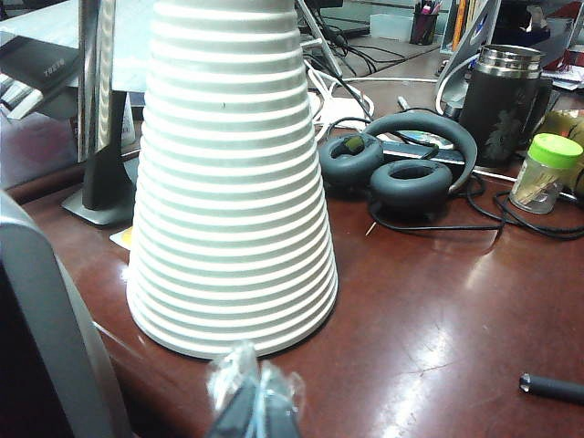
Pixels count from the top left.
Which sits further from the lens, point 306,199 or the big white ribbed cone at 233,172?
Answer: Point 306,199
